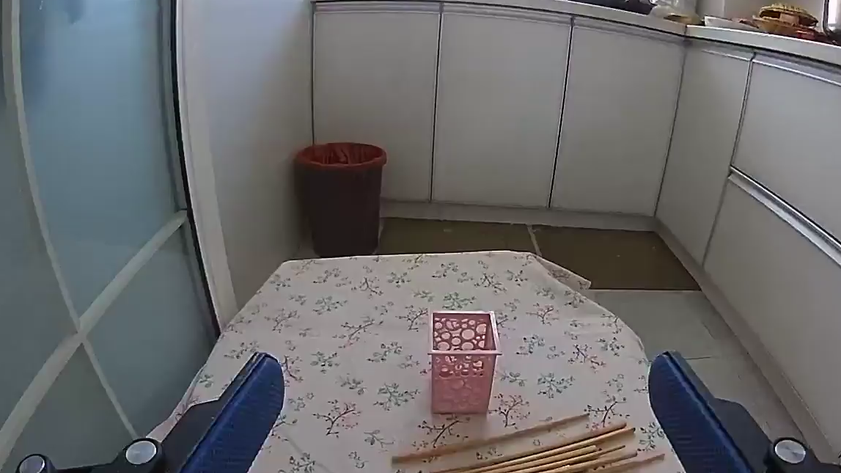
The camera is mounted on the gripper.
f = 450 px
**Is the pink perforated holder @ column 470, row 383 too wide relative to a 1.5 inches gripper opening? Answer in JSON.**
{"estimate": true}

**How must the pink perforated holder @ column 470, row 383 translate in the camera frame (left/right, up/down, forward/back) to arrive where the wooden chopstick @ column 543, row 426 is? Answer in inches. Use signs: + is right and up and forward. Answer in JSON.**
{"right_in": 3.4, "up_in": -2.3, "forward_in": 0.3}

